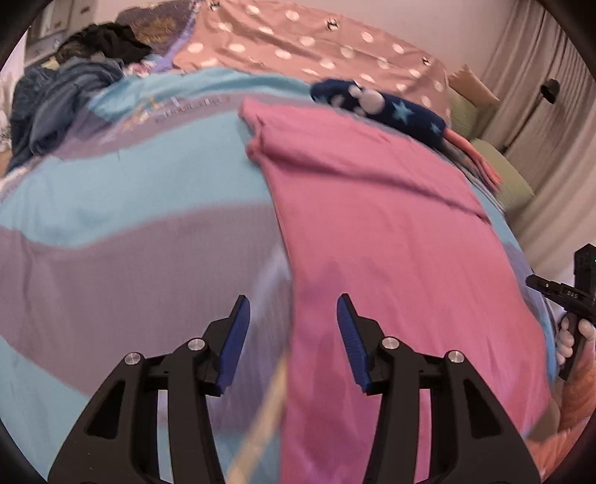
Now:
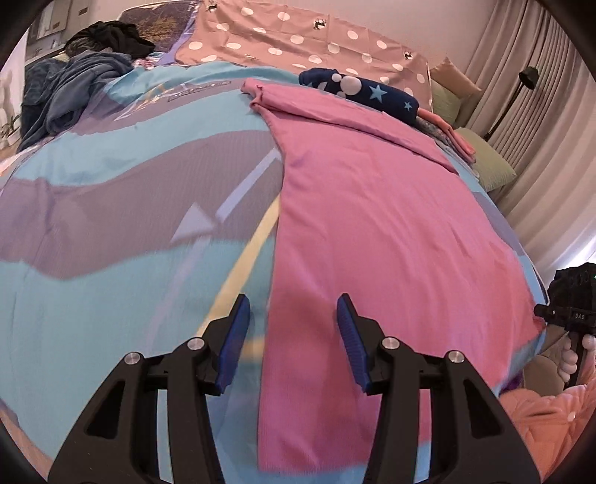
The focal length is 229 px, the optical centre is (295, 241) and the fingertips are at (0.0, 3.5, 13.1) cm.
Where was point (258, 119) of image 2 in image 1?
[258, 176]
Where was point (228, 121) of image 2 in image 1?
[221, 171]
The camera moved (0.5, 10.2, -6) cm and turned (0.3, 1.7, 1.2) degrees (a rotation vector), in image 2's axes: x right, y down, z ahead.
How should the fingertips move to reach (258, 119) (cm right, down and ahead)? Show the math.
Same point in image 1: (258, 176)
Lens distortion: too large to triangulate
Depth by eye ≈ 26.9 cm
Right of the camera ≈ -4.8 cm
Down from the camera ≈ -16.1 cm
Offset = (right, down, depth) − fingertips = (-4.8, -16.1, 26.9) − (0.0, 3.5, 13.1) = (-4.8, -19.6, 13.8) cm
Would closing now pinch that exact spot? no
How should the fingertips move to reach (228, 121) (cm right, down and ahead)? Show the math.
Same point in image 1: (221, 171)
Lens distortion: too large to triangulate
Depth by eye ≈ 26.8 cm
Right of the camera ≈ -9.0 cm
Down from the camera ≈ -16.2 cm
Offset = (right, down, depth) − fingertips = (-9.0, -16.2, 26.8) − (0.0, 3.5, 13.1) = (-9.0, -19.7, 13.7) cm
Would closing now pinch that exact spot? no
